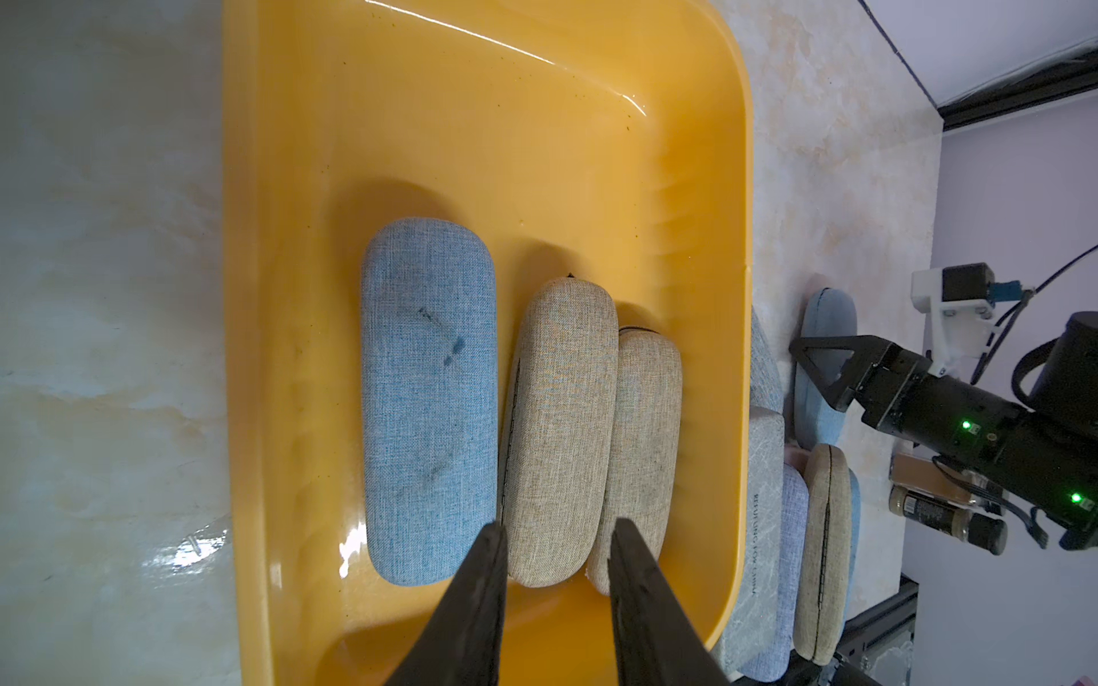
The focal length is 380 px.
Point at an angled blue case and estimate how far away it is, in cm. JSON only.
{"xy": [429, 275], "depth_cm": 16.4}
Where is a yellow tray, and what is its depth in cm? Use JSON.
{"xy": [546, 122], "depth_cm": 23.1}
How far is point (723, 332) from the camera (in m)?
0.241
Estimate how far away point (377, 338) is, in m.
0.156
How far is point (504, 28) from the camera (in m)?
0.209
